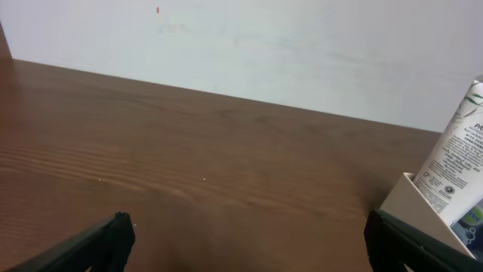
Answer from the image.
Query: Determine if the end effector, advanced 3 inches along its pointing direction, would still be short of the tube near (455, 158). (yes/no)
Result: yes
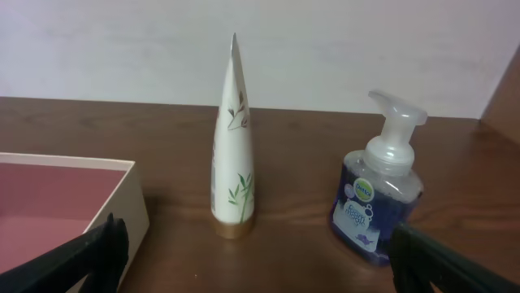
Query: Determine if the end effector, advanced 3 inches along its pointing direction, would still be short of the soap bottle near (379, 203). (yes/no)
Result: yes
